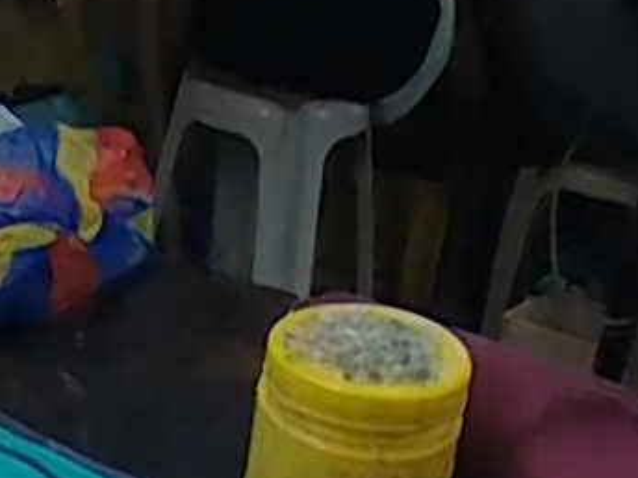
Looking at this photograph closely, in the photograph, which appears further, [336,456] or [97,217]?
[97,217]

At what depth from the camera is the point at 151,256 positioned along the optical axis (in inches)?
32.10

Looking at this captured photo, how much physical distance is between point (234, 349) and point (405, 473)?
8.32 inches

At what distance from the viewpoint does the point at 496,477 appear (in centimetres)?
60.7

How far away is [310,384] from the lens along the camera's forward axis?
0.548 meters

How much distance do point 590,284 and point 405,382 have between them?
5.550 feet

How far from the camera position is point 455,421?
0.568 meters

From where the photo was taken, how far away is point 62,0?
2826mm

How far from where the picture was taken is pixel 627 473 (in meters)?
0.600

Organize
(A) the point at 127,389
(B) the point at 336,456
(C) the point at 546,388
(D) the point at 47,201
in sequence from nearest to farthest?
1. (B) the point at 336,456
2. (C) the point at 546,388
3. (A) the point at 127,389
4. (D) the point at 47,201

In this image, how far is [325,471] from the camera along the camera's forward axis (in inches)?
21.73

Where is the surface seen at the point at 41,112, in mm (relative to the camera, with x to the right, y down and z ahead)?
(-508, -233, 2238)

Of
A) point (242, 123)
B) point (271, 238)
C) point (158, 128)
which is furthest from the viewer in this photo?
point (158, 128)

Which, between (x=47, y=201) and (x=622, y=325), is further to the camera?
(x=622, y=325)

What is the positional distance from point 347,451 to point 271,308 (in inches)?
10.22

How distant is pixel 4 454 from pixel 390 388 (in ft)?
0.690

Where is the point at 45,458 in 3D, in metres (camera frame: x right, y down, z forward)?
(-0.139, 0.112, 0.618)

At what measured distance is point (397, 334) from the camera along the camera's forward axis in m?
0.589

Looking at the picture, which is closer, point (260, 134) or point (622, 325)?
point (622, 325)

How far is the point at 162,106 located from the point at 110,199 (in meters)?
2.107

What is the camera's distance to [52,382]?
69.9 cm

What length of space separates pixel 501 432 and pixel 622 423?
59 mm

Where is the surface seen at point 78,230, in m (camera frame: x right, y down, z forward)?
(-0.151, -0.005, 0.768)
